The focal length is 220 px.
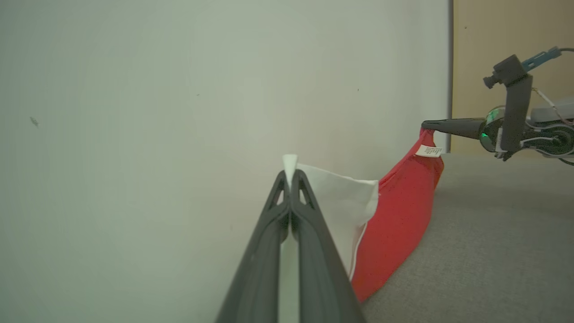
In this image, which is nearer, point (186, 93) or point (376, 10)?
point (186, 93)

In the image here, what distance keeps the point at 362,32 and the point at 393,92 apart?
245 mm

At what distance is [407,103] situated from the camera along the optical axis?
0.818m

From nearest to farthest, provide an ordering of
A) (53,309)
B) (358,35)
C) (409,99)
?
(53,309), (358,35), (409,99)

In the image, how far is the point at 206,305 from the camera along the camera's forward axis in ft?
1.082

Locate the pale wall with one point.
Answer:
(134, 134)

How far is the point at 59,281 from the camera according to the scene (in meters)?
0.218

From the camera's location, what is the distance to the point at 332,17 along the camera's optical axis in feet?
1.663

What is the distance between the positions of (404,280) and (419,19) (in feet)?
3.246

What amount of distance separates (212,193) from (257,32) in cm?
27.8

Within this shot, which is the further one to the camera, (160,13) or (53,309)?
(160,13)

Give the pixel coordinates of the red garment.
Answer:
[399,215]

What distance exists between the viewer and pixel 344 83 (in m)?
0.548

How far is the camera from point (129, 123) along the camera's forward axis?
0.846 feet

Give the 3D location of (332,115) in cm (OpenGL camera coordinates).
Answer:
(11.2, 9.4, -52.1)

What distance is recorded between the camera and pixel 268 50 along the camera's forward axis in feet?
1.281

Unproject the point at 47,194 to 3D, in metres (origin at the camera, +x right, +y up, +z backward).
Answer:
(-0.243, -0.041, -0.211)

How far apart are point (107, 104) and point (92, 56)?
0.175 feet

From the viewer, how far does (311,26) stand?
1.514 feet
